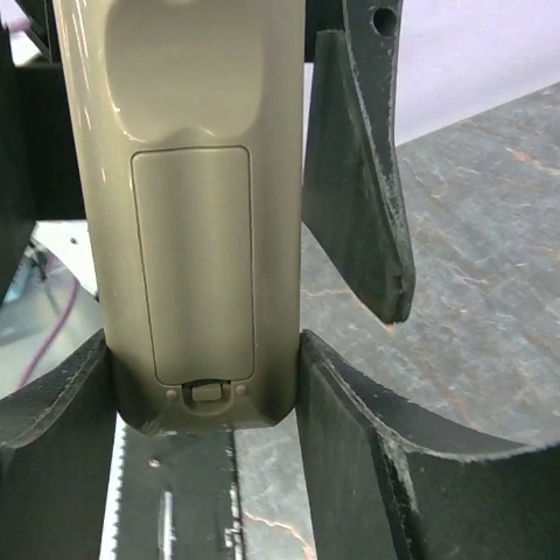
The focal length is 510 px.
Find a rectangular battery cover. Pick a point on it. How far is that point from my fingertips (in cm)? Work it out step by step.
Where the fingertips would meet: pixel (207, 338), depth ≈ 15.0 cm
Rectangular battery cover: pixel (193, 180), depth ≈ 10.1 cm
Ahead = object depth - fingertip depth = 10.1 - 15.0 = -4.9 cm
Right of the fingertips ≈ -0.2 cm
Down from the fingertips ≈ -3.7 cm
Distance = sqrt(ahead^2 + right^2 + down^2) = sqrt((-4.9)^2 + (-0.2)^2 + (-3.7)^2) = 6.1 cm
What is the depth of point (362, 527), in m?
0.08
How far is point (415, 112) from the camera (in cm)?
70.9
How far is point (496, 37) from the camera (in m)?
0.66
